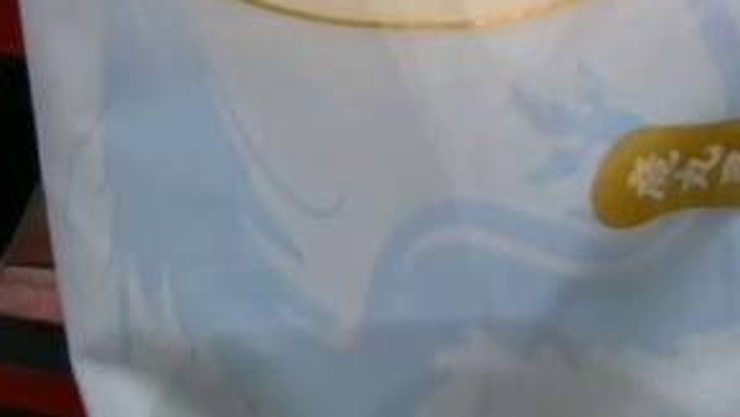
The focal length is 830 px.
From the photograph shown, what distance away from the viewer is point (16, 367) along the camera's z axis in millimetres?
721

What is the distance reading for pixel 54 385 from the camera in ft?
2.338

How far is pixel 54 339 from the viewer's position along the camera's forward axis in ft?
2.444

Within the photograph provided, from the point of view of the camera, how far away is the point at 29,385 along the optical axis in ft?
2.358

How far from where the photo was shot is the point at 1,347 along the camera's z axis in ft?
2.420
